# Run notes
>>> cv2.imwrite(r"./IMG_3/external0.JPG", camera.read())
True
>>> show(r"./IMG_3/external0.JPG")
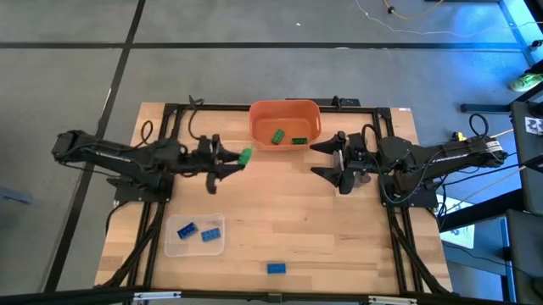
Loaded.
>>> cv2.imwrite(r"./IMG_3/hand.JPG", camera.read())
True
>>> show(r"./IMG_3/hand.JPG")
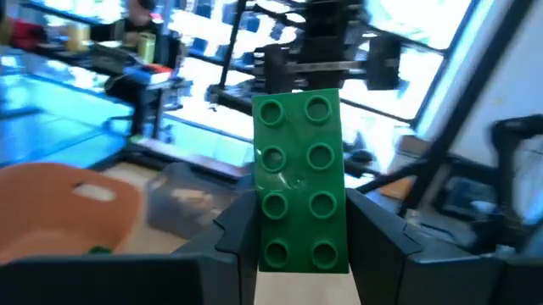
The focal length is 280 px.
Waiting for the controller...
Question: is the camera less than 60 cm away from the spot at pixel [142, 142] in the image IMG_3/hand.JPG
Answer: nope

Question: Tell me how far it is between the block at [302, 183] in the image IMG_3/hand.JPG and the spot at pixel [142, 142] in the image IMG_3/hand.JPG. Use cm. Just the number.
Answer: 81.5

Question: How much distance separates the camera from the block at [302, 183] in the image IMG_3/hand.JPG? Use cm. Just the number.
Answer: 9.5

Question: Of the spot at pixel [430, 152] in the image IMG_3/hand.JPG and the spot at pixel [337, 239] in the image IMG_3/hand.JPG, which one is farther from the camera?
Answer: spot at pixel [430, 152] in the image IMG_3/hand.JPG

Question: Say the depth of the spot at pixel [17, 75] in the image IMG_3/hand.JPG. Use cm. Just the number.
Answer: 338.7

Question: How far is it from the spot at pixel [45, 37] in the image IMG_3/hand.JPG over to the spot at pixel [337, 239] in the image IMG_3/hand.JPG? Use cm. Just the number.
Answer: 265.0

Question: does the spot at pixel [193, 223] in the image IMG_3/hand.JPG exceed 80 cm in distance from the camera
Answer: nope

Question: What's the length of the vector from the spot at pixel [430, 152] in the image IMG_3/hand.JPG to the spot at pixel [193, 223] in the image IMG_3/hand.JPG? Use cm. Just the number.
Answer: 54.9

